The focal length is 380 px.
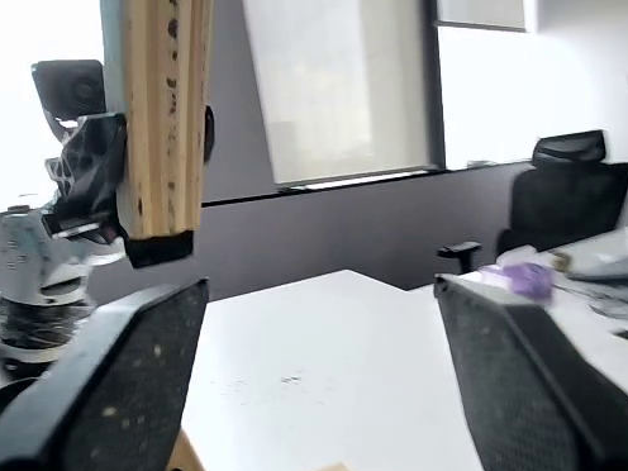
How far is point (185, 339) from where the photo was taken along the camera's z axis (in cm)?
9.0

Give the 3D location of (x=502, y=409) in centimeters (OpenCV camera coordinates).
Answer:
(3.4, 3.2, 6.7)

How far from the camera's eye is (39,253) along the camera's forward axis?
0.320 m

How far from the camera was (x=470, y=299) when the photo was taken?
0.081 m

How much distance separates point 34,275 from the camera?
0.324m

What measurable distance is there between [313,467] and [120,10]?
0.441 meters

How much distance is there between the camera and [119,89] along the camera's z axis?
0.185 meters

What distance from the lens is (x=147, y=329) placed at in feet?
0.244

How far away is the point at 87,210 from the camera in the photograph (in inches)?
8.21

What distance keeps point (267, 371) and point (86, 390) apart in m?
0.614

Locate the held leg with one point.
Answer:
[166,91]

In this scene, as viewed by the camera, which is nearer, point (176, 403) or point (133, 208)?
point (176, 403)

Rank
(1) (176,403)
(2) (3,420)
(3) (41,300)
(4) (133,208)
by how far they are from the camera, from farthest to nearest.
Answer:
(3) (41,300) → (4) (133,208) → (1) (176,403) → (2) (3,420)

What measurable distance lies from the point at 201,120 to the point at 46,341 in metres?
0.269

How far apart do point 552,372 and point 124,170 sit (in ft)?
0.641

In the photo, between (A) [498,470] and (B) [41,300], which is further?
(B) [41,300]

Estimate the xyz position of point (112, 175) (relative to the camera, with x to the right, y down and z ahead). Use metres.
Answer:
(-0.098, -0.029, 0.197)

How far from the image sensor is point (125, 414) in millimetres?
68
